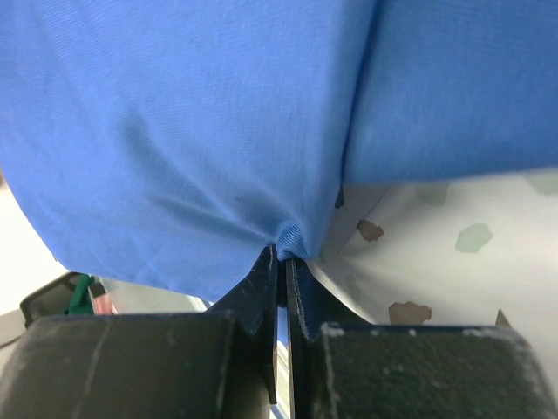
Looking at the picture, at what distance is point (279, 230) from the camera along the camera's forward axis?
0.419 ft

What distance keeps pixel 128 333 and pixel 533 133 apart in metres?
0.08

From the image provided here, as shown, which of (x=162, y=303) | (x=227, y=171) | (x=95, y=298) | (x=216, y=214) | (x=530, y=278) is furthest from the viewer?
(x=95, y=298)

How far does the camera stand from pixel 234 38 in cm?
8.1

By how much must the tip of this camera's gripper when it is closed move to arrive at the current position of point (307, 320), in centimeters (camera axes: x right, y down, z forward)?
(0.6, 0.5, -7.6)

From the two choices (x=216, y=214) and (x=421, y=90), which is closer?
(x=421, y=90)

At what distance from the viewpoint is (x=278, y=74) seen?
0.08 metres

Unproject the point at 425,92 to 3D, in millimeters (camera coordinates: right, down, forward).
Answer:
(31, -27, 76)

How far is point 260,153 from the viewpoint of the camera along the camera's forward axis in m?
0.10

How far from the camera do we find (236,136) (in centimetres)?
9.8

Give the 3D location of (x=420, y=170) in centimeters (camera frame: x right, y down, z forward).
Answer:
(3.4, -1.1, 8.5)

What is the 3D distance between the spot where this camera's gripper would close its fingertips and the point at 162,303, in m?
0.27

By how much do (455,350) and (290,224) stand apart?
0.303 feet

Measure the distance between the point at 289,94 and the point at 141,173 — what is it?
73mm

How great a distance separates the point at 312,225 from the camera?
0.375 feet

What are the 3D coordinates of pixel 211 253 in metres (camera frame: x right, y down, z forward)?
(-0.035, 0.018, 0.160)

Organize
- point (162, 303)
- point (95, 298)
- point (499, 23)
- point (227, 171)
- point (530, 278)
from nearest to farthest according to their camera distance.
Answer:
point (499, 23) → point (530, 278) → point (227, 171) → point (162, 303) → point (95, 298)

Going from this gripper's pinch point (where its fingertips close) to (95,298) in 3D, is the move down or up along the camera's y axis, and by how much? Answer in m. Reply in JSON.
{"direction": "down", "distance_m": 0.146}

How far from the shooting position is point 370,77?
0.260ft

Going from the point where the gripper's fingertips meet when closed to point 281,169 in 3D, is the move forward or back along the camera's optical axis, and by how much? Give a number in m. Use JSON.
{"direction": "back", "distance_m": 0.049}

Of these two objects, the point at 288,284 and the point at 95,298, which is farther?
the point at 95,298

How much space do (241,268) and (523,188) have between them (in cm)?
11.3

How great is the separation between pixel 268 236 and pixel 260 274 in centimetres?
2.4

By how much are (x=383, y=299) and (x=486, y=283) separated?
0.131ft

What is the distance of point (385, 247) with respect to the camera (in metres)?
0.12

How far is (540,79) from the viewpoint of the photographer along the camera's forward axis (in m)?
0.07

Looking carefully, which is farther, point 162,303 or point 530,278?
point 162,303
